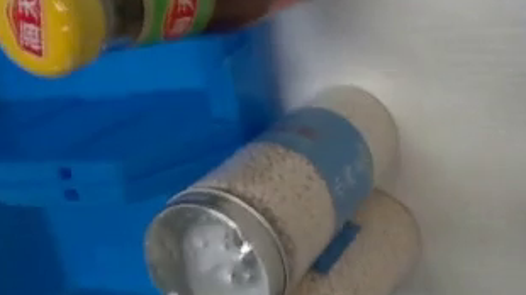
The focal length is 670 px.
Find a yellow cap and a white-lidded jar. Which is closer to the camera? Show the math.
Yellow cap: pixel (41, 0), depth ≈ 17.6 cm
White-lidded jar: pixel (238, 238), depth ≈ 24.0 cm
Comparison: 17.6 < 24.0
Closer: yellow cap
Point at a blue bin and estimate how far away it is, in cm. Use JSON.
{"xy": [12, 183], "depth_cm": 33.2}
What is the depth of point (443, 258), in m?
0.383
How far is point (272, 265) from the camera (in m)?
0.245
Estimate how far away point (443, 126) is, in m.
0.345
